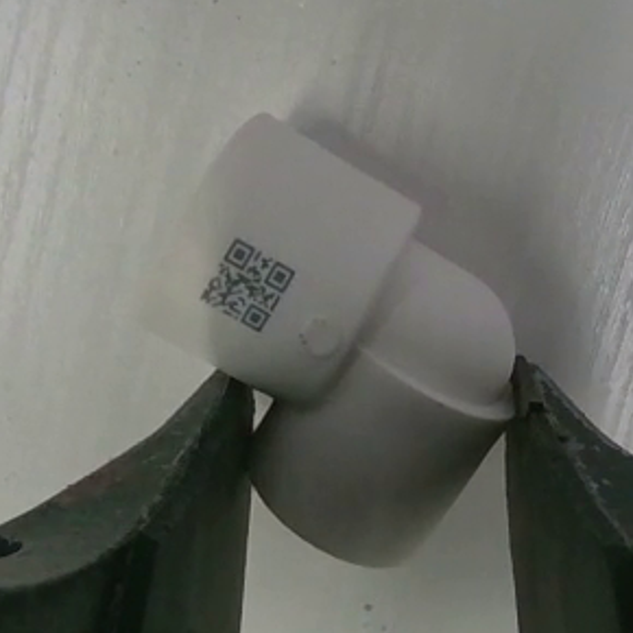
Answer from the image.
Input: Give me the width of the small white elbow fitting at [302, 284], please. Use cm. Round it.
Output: 5
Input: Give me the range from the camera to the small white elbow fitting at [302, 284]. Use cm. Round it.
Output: 11
